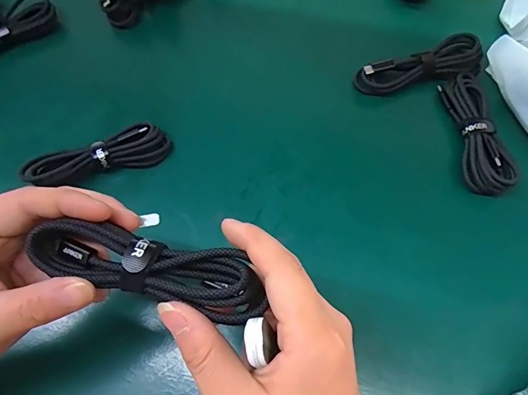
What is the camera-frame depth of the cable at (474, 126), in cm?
31.1
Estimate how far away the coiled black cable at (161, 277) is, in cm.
17.3
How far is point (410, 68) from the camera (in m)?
0.325
